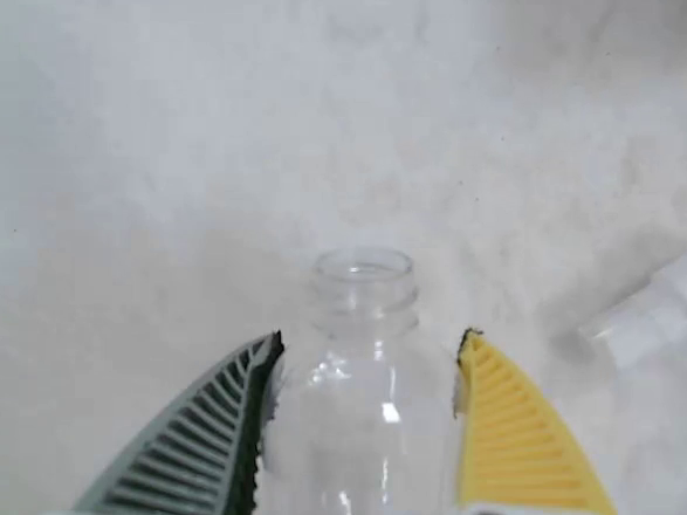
Q1. distance from camera to point [599, 444]? Round it. Use a full sentence.
A1. By my estimate, point [599, 444] is 15 cm from the camera.

Q2. How far off is point [406, 77] from point [218, 487]? Round it. Use a full sentence.
A2. Point [218, 487] and point [406, 77] are 12 cm apart.

Q3. What's the straight distance from point [16, 322] over to point [472, 83]? Round it. Use a full sentence.
A3. The segment joining point [16, 322] and point [472, 83] has a length of 17 cm.

Q4. Please report the distance between the lens and point [406, 77]. Round it. Use a full sentence.
A4. In camera coordinates, point [406, 77] has a depth of 15 cm.

Q5. Has point [501, 166] got more than 7 cm of space between it and the camera? (Y/N)
A5. Y

